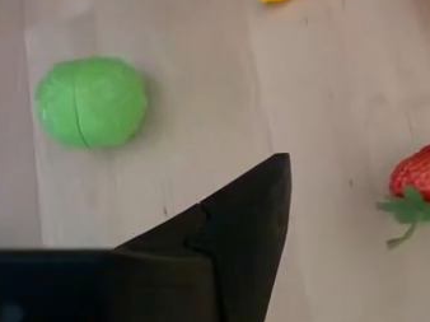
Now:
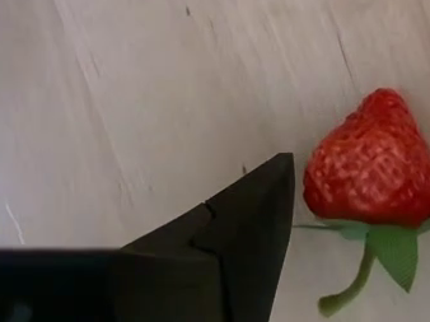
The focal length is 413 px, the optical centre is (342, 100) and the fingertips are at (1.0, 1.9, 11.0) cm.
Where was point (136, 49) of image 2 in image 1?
[300, 111]
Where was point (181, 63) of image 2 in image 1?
[324, 121]
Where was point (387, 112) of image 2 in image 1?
out of view
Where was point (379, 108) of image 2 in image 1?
out of view
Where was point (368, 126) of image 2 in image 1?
[425, 156]
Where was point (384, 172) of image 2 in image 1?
out of view
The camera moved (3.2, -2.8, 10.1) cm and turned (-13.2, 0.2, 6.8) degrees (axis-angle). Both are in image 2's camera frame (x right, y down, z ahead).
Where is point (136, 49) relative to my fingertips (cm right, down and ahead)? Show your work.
In image 1: (300, 111)
Lens distortion: small
Corrected for the turn = (300, 111) rotated by (13.2, -0.2, -6.8) degrees = (294, 20)
Shift in x = 294 - 136 = 158 px
Pixels from centre = 294 - 342 = -48 px
Depth = (focal length * move right - pixels from centre * move ahead) / shift = (413 * 3.2 - (-48) * 10.1) / 158 = (1321.6 - (-484.8)) / 158 = 1806.4 / 158 = 11.4 cm
Right of the camera = (x - centre x) * depth / focal length = (136 - 342) * 11.4 / 413 = -5.7 cm
Down from the camera = (y - centre y) * depth / focal length = (49 - 100) * 11.4 / 413 = -1.4 cm
Offset = (right, down, depth) - fingertips = (-5.7, -1.4, 11.4) - (1.0, 1.9, 11.0) = (-6.7, -3.3, 0.4) cm
Would the fingertips close on that exact spot? no
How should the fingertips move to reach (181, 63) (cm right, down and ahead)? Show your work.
In image 1: (324, 121)
Lens distortion: small
Corrected for the turn = (324, 121) rotated by (13.2, -0.2, -6.8) degrees = (319, 27)
Shift in x = 319 - 181 = 138 px
Pixels from centre = 319 - 342 = -23 px
Depth = (focal length * move right - pixels from centre * move ahead) / shift = (413 * 3.2 - (-23) * 10.1) / 138 = (1321.6 - (-232.3)) / 138 = 1553.9 / 138 = 11.3 cm
Right of the camera = (x - centre x) * depth / focal length = (181 - 342) * 11.3 / 413 = -4.4 cm
Down from the camera = (y - centre y) * depth / focal length = (63 - 100) * 11.3 / 413 = -1.0 cm
Offset = (right, down, depth) - fingertips = (-4.4, -1.0, 11.3) - (1.0, 1.9, 11.0) = (-5.4, -2.9, 0.3) cm
Would the fingertips close on that exact spot? no
